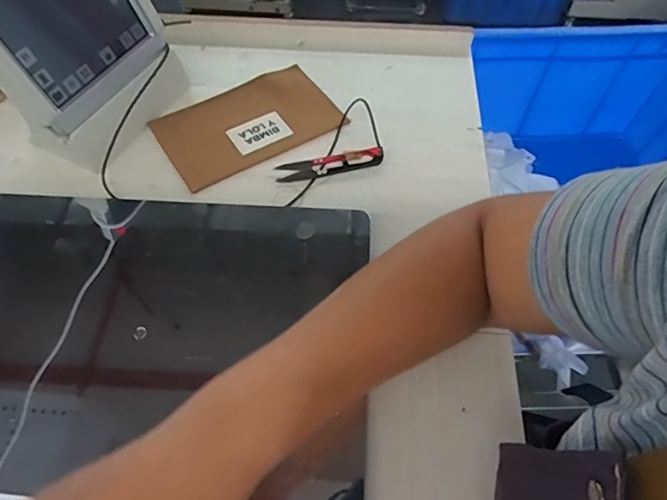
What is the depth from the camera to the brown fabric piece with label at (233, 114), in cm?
50.3
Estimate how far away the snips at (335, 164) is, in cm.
46.7
